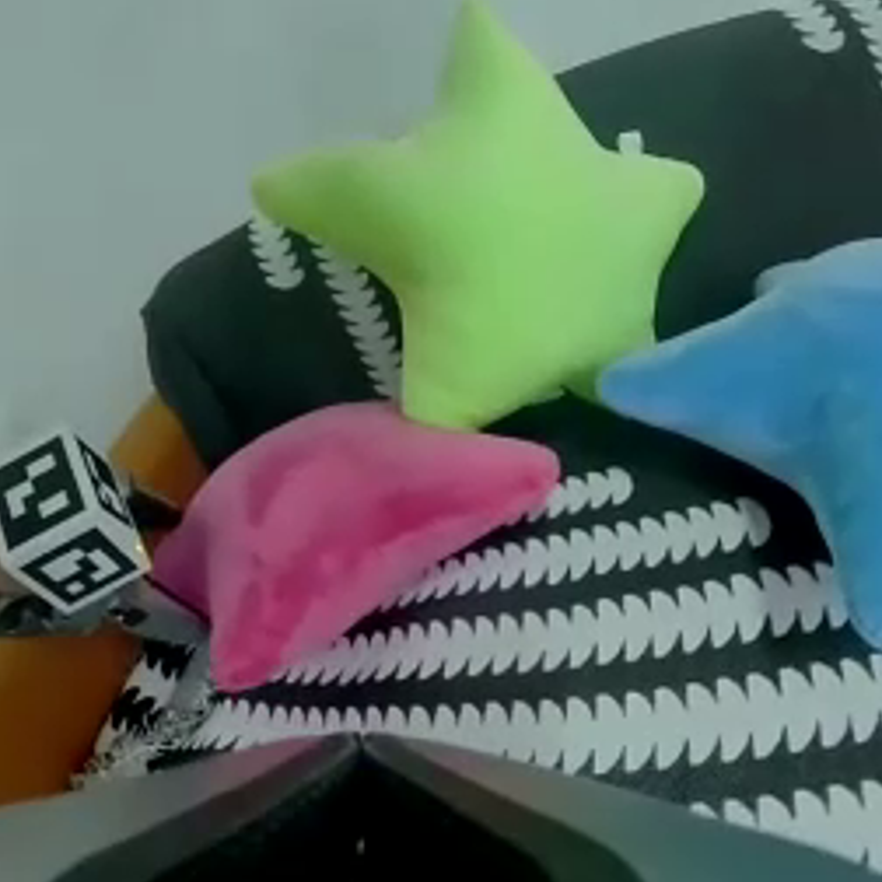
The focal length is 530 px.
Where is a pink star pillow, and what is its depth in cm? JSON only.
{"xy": [351, 498], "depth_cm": 37.0}
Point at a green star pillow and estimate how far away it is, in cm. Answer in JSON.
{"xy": [523, 246], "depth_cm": 32.1}
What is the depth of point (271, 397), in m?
0.622
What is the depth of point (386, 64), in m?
0.454
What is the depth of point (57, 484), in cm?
26.8
